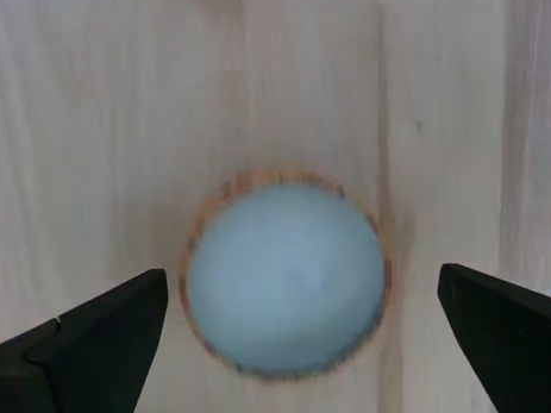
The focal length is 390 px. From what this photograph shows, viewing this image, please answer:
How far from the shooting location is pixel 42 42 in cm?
12.7

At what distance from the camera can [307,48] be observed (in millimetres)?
136

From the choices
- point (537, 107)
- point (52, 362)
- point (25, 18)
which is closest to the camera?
point (52, 362)

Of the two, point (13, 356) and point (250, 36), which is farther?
point (250, 36)

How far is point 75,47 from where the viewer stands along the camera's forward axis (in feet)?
0.421

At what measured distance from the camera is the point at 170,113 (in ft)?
0.438

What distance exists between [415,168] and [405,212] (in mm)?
17

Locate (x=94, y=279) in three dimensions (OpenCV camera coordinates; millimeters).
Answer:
(-65, 26, 135)

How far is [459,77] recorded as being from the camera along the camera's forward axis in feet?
0.468

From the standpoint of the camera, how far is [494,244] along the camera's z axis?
0.489 ft

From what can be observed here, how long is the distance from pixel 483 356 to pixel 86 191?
0.129m

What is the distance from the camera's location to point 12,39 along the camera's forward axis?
0.126 metres

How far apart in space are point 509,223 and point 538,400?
0.296ft

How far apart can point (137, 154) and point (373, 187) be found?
0.085 m

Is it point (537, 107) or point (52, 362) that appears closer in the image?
point (52, 362)

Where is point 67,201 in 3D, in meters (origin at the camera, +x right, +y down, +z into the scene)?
(-0.073, -0.002, 0.132)

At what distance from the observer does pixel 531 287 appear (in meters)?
0.152

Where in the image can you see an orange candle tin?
[286,280]
